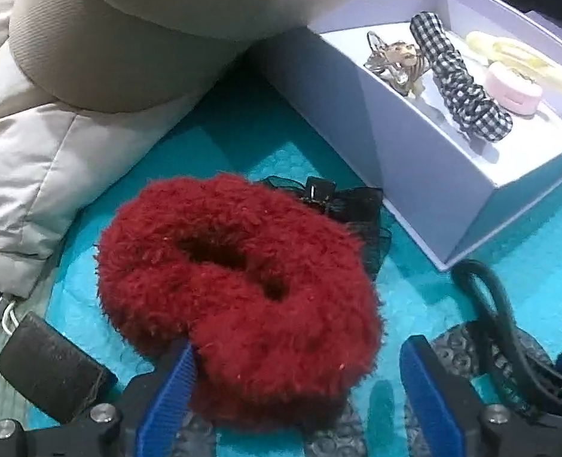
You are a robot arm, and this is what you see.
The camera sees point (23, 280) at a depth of 15.5 cm.
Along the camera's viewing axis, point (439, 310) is 14.9 cm out.
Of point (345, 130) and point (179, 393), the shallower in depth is point (179, 393).
